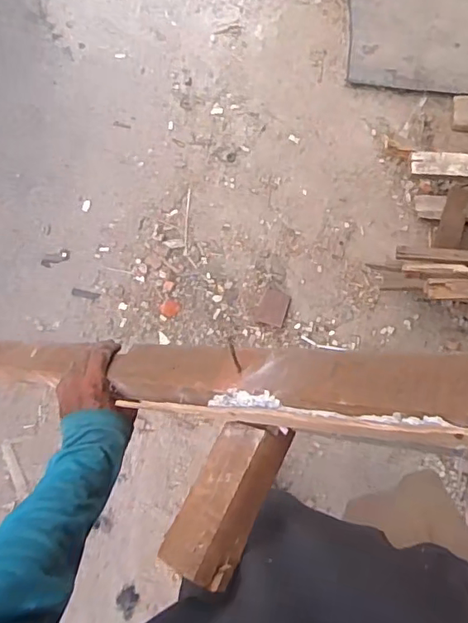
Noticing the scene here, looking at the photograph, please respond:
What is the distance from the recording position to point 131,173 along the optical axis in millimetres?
1613

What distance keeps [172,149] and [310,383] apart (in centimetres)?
130.2

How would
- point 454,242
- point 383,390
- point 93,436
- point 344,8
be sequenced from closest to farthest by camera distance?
1. point 383,390
2. point 93,436
3. point 454,242
4. point 344,8

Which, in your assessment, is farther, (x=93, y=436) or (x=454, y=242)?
(x=454, y=242)

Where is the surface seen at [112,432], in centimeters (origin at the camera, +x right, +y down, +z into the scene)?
(-14.1, 14.2, 66.4)

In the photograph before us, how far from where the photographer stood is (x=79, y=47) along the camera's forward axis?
1.73 m

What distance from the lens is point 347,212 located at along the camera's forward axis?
5.140ft

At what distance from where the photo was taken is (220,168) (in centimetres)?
160.1

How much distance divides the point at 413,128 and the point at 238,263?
66.7 centimetres

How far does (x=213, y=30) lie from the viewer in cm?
172.2

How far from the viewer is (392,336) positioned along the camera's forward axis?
1.50 m

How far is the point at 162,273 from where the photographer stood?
1.55 meters

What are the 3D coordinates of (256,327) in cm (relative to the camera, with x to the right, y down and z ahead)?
(6.3, 4.4, 150.1)

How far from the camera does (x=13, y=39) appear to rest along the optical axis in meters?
1.74

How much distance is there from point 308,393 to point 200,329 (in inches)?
41.81

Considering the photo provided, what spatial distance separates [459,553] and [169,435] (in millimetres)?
884

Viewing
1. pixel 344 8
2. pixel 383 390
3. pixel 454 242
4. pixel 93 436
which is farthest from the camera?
pixel 344 8

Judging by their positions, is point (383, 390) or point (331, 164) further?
point (331, 164)

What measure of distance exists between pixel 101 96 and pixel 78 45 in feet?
0.68

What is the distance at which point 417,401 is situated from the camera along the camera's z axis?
0.39 meters

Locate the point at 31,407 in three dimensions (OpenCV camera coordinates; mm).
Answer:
(-521, 249, 1477)

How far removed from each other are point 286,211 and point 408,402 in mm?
1235
